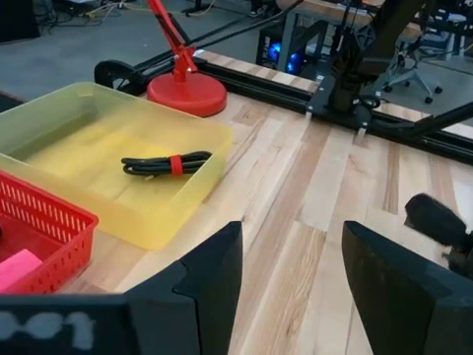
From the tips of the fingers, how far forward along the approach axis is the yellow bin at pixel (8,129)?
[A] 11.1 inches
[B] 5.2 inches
A
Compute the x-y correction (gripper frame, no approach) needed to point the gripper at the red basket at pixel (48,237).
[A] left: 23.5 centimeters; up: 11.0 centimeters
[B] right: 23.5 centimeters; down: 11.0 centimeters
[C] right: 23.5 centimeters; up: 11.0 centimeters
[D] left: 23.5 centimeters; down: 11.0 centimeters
D
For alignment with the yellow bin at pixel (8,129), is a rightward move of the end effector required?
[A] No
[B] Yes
A
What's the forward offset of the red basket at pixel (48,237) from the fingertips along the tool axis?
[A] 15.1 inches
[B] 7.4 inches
B
